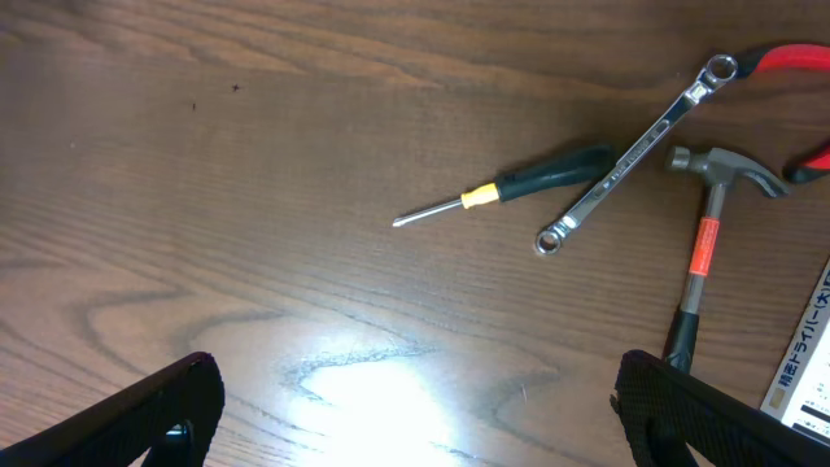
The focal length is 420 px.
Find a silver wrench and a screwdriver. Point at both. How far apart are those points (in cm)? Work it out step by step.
Silver wrench: pixel (719, 71), depth ≈ 26.1 cm
Screwdriver: pixel (586, 162), depth ≈ 26.3 cm
Difference across the image ≈ 10.0 cm
Depth difference = 26.3 − 26.1 = 0.2 cm
Straight-line distance = √(difference across the image² + depth difference²) = √(10.0² + 0.2²) = 10.0 cm
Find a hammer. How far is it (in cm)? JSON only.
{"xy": [719, 164], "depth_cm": 25.4}
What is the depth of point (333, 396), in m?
0.298
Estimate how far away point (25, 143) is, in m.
0.358
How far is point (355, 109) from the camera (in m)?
0.307
